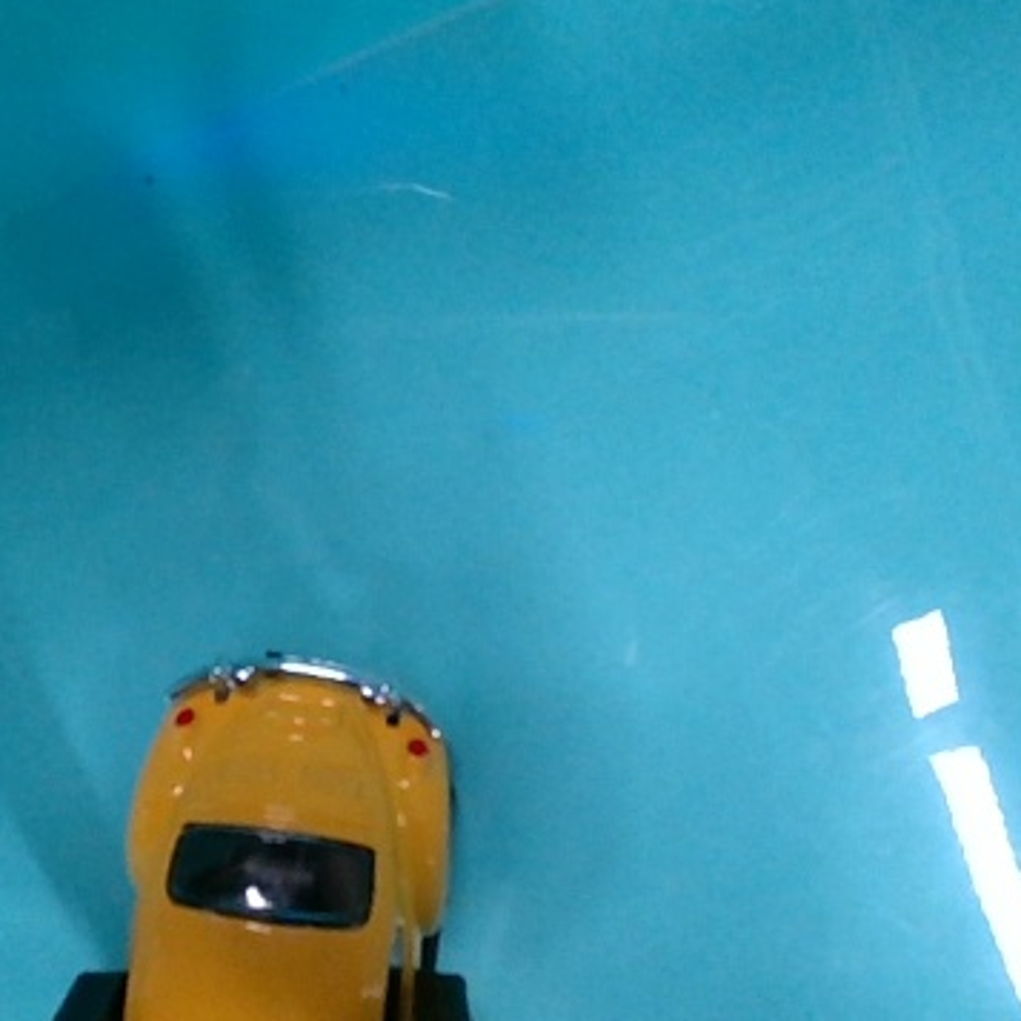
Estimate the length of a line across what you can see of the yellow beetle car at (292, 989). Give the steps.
Actual size ≈ 3.7 cm
Edge pixels: (129, 979), (406, 996)
Size in pixels = √((406 − 129)² + (996 − 979)²) = 278 px
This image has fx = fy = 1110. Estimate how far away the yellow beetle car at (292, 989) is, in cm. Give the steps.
Distance from the camera = focal length × actual size / size in pixels = 1110 × 3.7 / 278 = 14.8 cm
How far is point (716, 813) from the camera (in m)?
0.16
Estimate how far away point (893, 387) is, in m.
0.15
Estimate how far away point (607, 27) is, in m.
0.14
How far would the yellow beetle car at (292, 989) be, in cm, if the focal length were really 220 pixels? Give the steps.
Distance from the camera = focal length × actual size / size in pixels = 220 × 3.7 / 278 = 2.9 cm
